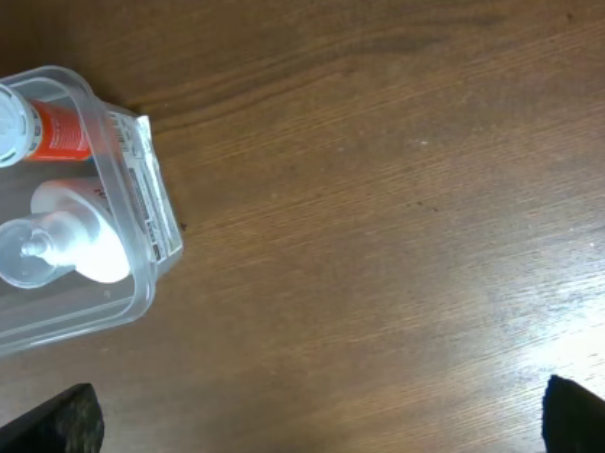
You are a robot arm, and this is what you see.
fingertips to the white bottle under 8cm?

nope

